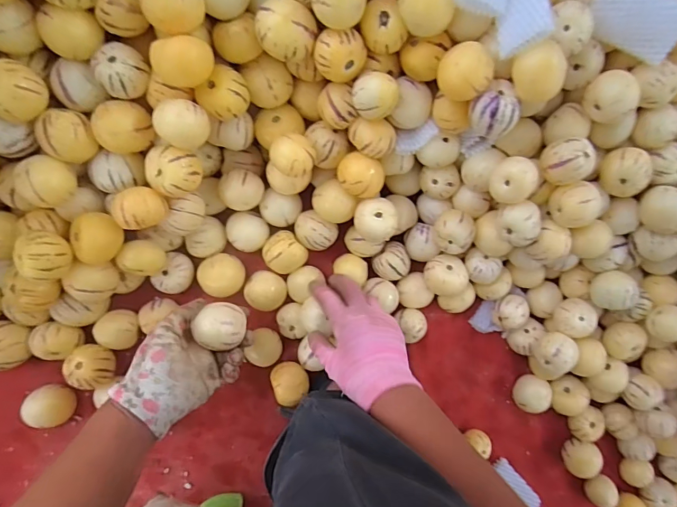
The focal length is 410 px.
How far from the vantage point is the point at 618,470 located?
0.604 m

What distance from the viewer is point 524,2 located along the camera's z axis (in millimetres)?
347

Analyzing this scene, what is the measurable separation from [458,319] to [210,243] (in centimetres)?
34.9

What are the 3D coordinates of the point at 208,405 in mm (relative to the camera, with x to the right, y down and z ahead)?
(-165, 197, 544)

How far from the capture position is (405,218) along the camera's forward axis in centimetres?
51.3

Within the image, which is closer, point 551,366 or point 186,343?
point 186,343

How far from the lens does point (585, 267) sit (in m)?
0.519

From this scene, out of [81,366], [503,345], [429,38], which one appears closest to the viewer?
[429,38]

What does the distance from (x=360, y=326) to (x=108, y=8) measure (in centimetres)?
36.7

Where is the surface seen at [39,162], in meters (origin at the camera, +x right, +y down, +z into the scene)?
(-0.284, -0.087, 0.426)

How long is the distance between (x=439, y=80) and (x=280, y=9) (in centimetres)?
15.7

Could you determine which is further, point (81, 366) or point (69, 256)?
point (81, 366)

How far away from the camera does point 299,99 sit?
18.49 inches

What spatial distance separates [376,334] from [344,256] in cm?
14.2

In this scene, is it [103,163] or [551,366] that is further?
[551,366]

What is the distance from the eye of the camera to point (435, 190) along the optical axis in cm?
49.4

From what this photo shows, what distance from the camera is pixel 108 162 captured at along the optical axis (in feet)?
1.462

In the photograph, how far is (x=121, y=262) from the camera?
1.549ft

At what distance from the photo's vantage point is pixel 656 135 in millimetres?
412

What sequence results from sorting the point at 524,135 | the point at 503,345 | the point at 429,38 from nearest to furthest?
the point at 429,38 → the point at 524,135 → the point at 503,345

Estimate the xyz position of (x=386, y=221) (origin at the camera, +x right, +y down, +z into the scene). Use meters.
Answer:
(0.057, -0.037, 0.476)

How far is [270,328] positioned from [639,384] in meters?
0.506

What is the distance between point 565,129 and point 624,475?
0.545 metres
